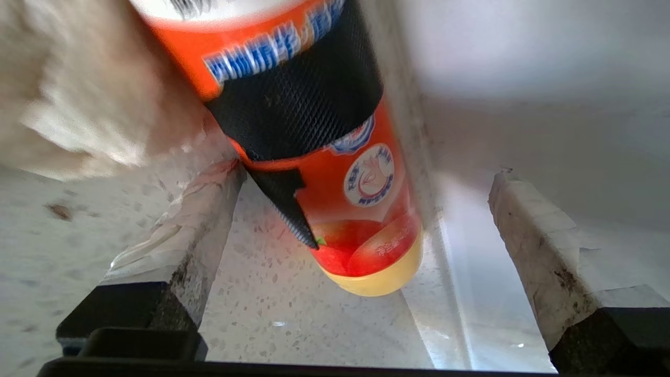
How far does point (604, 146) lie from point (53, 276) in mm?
186

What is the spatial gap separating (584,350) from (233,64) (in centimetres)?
10.5

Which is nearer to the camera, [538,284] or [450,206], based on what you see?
[538,284]

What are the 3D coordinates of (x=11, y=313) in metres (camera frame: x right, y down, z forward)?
(-0.089, 0.033, 0.092)

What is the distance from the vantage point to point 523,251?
0.107m

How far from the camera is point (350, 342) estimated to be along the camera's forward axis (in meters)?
0.232

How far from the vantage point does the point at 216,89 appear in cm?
8.9

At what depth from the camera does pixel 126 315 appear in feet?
0.222

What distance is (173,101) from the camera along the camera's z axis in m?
0.096

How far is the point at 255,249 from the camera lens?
152mm

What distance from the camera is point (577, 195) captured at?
143 millimetres

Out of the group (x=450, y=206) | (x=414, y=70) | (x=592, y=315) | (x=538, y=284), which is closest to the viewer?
(x=592, y=315)

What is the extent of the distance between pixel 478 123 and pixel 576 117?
1.30 inches

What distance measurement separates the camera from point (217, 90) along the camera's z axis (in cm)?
8.9

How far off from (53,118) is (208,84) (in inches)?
1.49

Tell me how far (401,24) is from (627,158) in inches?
3.77

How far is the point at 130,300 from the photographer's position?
0.071 metres

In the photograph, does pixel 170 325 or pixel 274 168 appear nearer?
pixel 170 325

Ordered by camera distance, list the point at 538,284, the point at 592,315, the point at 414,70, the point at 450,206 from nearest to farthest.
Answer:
1. the point at 592,315
2. the point at 538,284
3. the point at 414,70
4. the point at 450,206

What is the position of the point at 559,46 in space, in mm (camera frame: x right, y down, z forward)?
(70, -46, 107)

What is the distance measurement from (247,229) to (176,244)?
0.061 metres

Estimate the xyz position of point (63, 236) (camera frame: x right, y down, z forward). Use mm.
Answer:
(-79, 13, 97)

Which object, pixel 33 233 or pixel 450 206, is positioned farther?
pixel 450 206
